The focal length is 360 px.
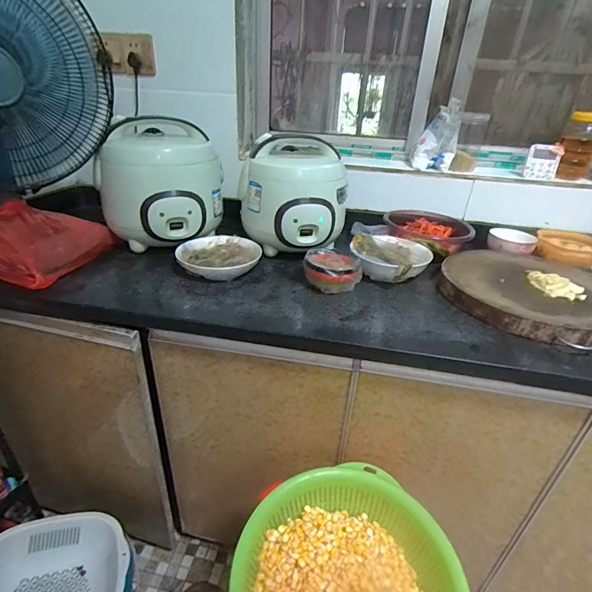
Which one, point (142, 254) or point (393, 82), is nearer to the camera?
point (142, 254)

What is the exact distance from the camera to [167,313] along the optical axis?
689 mm

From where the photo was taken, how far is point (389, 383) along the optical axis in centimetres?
66.1

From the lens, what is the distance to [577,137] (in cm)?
90.5

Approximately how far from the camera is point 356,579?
1.755 ft

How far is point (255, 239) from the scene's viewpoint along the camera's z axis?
87.6 cm

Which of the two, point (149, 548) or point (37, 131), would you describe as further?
point (149, 548)

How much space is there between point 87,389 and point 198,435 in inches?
10.45

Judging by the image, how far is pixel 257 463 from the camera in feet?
2.788

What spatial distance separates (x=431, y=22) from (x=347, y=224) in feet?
1.742

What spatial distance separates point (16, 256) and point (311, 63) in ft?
3.148

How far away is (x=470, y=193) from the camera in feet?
3.233

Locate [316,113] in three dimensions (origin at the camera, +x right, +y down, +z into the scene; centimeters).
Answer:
(6.7, -59.0, 117.8)

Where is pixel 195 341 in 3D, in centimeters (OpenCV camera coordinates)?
(-19.4, 8.8, 70.1)

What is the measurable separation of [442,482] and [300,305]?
474 mm

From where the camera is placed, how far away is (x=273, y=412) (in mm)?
750

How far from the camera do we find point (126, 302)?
70.0 centimetres

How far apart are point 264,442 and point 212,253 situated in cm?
42.5

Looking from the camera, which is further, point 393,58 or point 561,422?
point 393,58

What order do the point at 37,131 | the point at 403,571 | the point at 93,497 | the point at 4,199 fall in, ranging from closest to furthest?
the point at 403,571 < the point at 37,131 < the point at 4,199 < the point at 93,497

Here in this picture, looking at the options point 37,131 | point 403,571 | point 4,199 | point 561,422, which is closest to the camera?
point 403,571

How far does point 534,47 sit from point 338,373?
3.594 feet

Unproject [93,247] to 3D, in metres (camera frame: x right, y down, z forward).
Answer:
(-0.473, -0.114, 0.850)
